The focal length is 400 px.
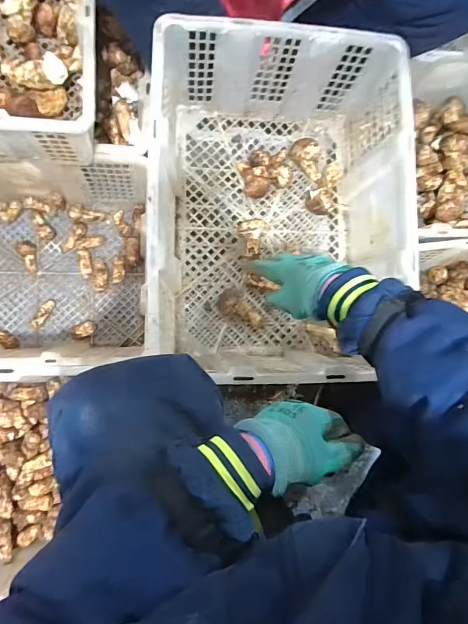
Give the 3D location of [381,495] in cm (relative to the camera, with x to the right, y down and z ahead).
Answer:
(17.3, 21.4, 46.4)

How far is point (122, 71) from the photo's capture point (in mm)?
713

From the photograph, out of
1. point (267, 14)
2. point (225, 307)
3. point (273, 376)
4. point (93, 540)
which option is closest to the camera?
point (93, 540)

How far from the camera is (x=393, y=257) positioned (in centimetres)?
55.7

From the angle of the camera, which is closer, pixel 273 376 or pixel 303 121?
pixel 273 376

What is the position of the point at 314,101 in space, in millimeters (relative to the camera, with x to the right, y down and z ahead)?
(133, -350, 659)

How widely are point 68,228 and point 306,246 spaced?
465mm

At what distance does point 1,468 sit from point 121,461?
50.0 cm

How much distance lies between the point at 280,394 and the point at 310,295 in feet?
1.373

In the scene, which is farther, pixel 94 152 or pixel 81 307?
pixel 81 307

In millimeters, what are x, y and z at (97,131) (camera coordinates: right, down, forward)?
(-249, -331, 725)

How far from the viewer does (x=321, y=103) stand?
0.675 m

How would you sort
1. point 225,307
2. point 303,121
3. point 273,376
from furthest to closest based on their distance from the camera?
point 303,121 > point 225,307 > point 273,376

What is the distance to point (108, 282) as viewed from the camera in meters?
0.781

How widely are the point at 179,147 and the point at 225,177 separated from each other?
0.090m

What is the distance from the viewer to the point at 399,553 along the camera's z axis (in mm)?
250

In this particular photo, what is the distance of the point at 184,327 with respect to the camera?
25.58 inches

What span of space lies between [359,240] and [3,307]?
2.190 ft

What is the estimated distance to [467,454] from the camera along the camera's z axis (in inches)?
12.41

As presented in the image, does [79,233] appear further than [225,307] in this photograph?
Yes

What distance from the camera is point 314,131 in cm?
69.9

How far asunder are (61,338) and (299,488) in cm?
56.9

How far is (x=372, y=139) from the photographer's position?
2.089 ft
